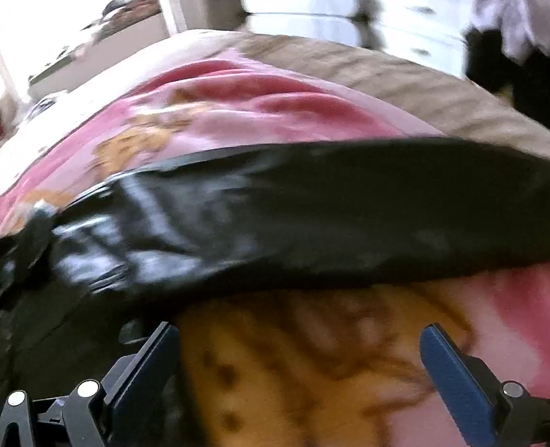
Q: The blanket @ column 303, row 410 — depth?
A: Maybe 12.5 centimetres.
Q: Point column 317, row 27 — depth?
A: Maybe 147.7 centimetres.
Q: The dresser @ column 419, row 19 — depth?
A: Maybe 94.1 centimetres.
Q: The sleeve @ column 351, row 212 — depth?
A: Maybe 17.5 centimetres.
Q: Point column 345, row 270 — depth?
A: Maybe 15.2 centimetres.
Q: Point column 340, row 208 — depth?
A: Maybe 17.9 centimetres.
